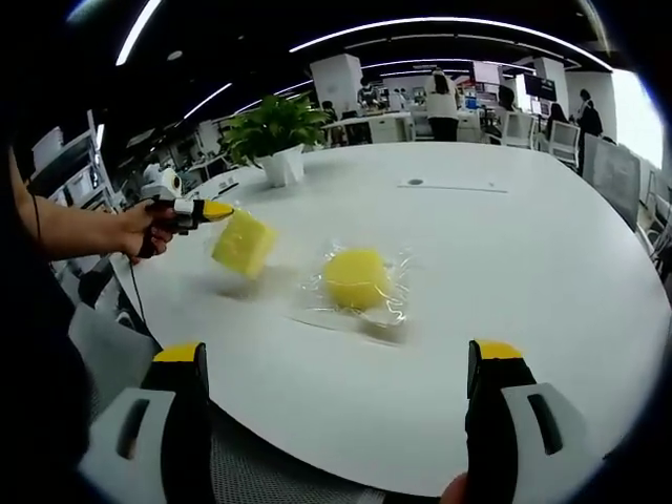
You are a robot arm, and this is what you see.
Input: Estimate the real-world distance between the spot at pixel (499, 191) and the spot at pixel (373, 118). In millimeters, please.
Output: 2880 mm
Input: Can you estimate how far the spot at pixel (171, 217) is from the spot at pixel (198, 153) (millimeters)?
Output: 6399 mm
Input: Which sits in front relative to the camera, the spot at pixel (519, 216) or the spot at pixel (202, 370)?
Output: The spot at pixel (202, 370)
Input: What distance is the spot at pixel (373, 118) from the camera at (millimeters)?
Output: 2740 mm
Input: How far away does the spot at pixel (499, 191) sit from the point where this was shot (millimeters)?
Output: 424 mm
